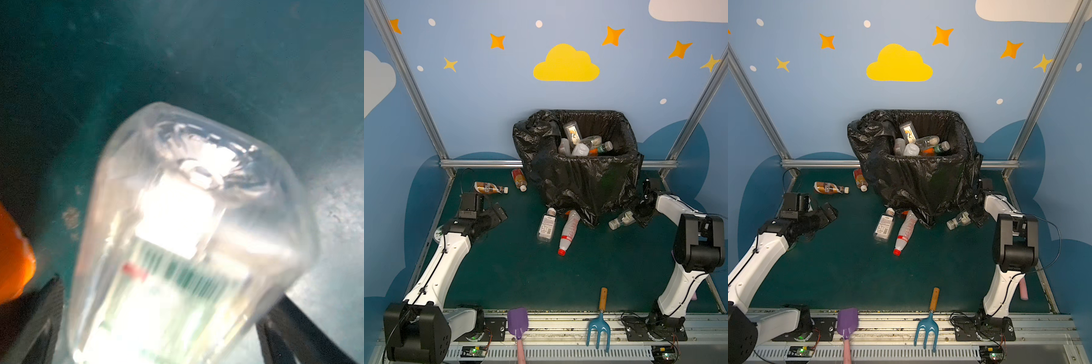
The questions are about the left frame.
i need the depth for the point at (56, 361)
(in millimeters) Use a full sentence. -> The distance from the camera to the point at (56, 361) is 174 millimeters.
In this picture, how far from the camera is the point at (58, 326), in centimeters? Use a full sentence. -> Seen from the camera, the point at (58, 326) lies at a depth of 9.5 centimeters.
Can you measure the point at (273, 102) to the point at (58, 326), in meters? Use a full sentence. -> The actual distance between the point at (273, 102) and the point at (58, 326) is close to 0.127 meters.
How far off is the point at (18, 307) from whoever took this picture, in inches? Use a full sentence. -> In this image, the depth of the point at (18, 307) is roughly 2.9 inches.
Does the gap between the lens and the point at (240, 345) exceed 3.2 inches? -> yes
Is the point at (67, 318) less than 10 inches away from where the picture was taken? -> yes
